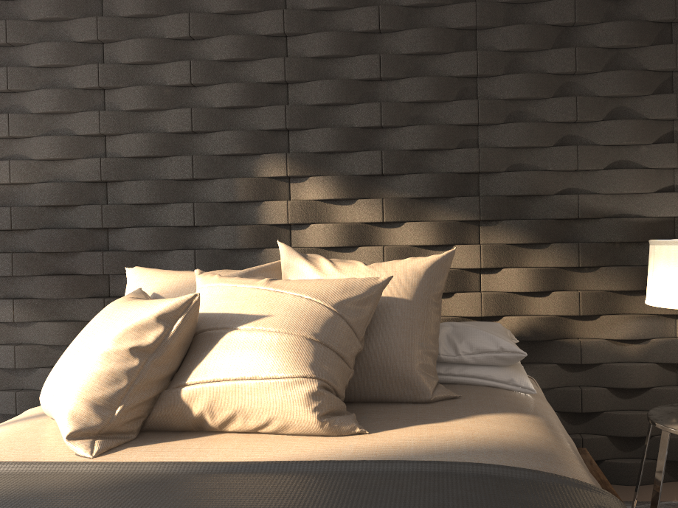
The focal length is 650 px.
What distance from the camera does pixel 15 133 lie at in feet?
9.60

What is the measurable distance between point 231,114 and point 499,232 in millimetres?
1238

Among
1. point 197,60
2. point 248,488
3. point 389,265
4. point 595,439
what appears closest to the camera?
point 248,488

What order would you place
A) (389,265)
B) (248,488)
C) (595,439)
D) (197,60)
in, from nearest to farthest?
(248,488) < (389,265) < (595,439) < (197,60)

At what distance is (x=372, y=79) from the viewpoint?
2714 millimetres

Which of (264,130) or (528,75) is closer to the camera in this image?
(528,75)

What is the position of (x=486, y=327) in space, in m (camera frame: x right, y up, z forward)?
(0.53, -0.27, 2.31)

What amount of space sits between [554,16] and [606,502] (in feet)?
6.57

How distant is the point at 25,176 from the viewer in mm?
2931

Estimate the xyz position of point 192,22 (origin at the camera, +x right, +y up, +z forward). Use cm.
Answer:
(-61, 97, 279)

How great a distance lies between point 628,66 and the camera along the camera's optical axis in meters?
2.55

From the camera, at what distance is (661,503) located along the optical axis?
260cm

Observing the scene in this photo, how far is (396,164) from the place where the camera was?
105 inches

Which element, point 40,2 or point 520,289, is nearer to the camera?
point 520,289

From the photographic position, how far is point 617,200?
2.57 meters

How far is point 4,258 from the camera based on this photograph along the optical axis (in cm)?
295

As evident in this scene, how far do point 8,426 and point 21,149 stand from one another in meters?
1.42

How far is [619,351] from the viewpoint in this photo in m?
2.58

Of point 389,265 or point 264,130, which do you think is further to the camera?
point 264,130

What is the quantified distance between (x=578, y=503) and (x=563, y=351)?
1455mm

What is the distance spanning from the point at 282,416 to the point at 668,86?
2039 mm

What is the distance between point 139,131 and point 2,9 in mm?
808

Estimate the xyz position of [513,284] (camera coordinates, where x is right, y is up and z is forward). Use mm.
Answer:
(718, -125, 2615)
